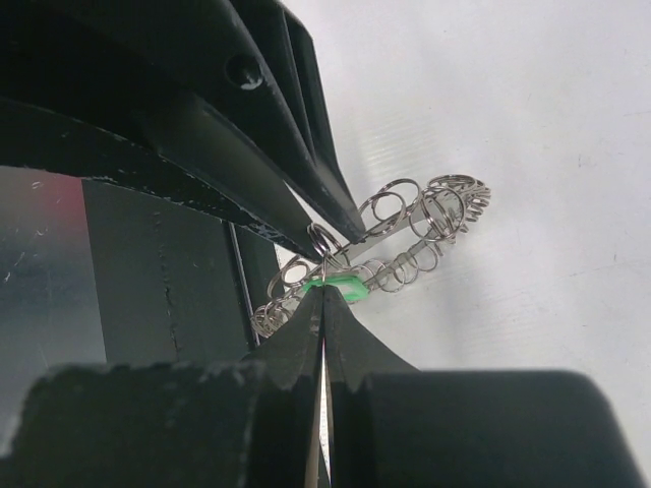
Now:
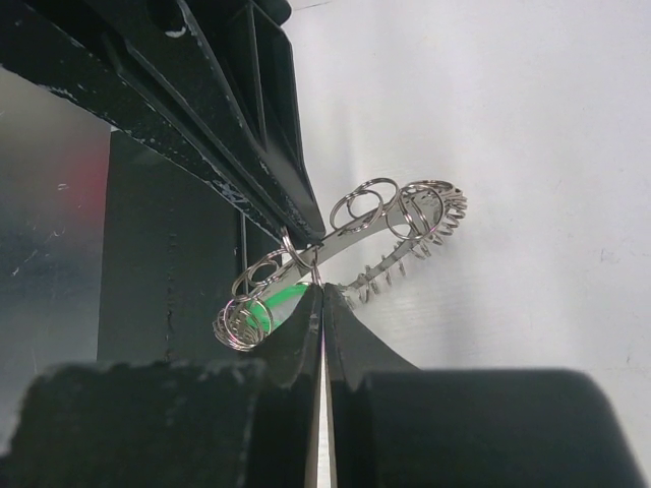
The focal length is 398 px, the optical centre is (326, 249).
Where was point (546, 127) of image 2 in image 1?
[513, 43]
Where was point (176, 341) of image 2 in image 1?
[179, 316]
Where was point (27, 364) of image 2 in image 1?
[38, 364]
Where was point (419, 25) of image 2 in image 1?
out of view
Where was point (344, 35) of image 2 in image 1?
out of view
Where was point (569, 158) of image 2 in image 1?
[539, 71]
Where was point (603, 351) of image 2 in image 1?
[594, 256]
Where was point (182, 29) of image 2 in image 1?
moved
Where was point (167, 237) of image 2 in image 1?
[151, 217]
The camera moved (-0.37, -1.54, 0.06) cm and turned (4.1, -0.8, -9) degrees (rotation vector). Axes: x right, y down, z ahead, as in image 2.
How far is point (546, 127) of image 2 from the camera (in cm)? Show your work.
In image 1: (513, 43)
Lens distortion: small
With the camera's turn undone = (513, 43) rotated by (-4.1, 0.8, 9) degrees = (541, 107)
Shift in y = 107 - 127 = -20 px
Pixels from centre = 107 - 249 = -142 px
Depth = (focal length * move down - pixels from centre * move ahead) / shift = (398 * (-1.54) - (-142) * 0.06) / (-20) = (-612.92 - (-8.52)) / (-20) = -604.4 / (-20) = 30.2 cm
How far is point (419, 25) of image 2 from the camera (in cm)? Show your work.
In image 1: out of view, so can't triangulate
Depth: about 33.9 cm
